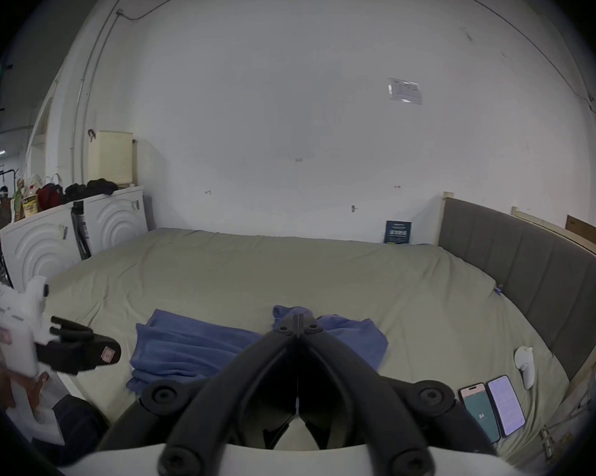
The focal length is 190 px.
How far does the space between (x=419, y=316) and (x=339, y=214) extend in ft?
2.67

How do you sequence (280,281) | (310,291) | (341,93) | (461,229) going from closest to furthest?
1. (310,291)
2. (280,281)
3. (461,229)
4. (341,93)

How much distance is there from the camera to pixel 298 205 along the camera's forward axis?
1201mm

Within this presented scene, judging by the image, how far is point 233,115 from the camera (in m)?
1.07

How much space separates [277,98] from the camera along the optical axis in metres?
1.01

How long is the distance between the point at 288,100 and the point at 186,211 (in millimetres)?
1079

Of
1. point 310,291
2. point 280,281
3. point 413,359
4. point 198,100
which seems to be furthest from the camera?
point 198,100

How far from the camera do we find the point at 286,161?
1128mm

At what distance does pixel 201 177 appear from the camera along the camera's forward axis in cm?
123.5

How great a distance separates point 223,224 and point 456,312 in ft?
4.53

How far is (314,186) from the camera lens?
1152 mm

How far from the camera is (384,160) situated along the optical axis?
3.417ft

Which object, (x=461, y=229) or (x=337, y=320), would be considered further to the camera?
(x=461, y=229)

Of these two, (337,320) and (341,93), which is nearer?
(337,320)

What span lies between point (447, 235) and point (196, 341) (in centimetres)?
126.3

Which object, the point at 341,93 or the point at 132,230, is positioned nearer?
the point at 341,93

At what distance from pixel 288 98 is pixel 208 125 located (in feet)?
1.90

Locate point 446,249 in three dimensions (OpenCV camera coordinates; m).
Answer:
(0.861, 0.068, 0.914)

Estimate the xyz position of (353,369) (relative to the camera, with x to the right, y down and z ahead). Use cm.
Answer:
(2.1, 5.0, 6.1)

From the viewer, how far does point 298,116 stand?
1030 millimetres

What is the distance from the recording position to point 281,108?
3.363 ft

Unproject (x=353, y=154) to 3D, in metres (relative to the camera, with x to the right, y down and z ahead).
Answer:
(0.333, -0.500, 1.060)

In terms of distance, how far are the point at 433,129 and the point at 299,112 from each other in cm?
86.4
